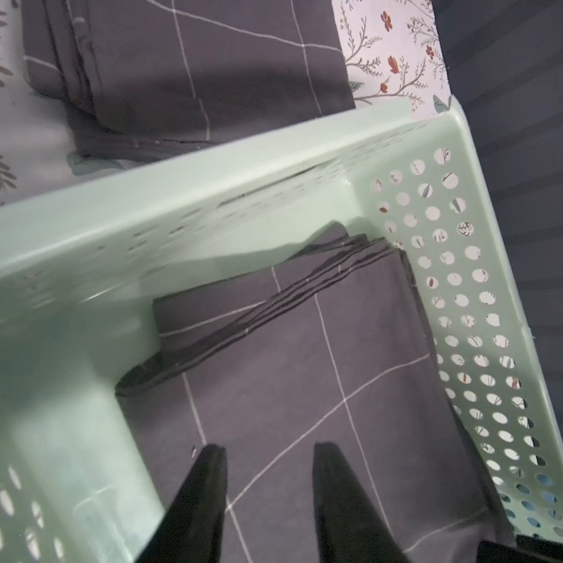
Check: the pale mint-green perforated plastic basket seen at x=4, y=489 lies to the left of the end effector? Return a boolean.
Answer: true
